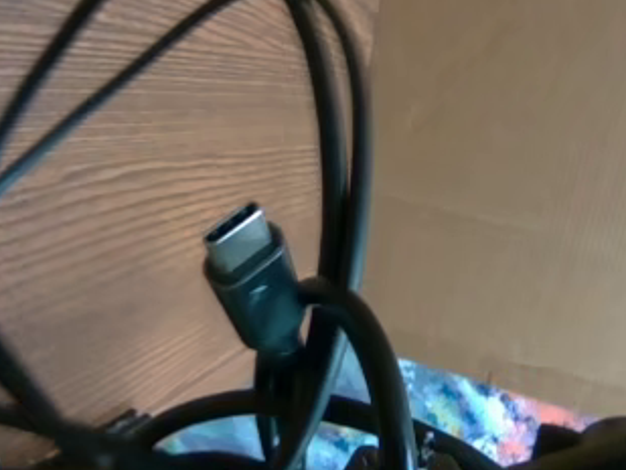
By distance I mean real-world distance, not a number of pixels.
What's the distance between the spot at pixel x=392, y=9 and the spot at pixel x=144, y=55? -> 0.436m.
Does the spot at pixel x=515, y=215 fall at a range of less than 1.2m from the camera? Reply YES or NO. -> YES.
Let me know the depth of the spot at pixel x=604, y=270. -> 0.757m.
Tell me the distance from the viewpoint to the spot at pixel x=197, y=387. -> 0.646m.
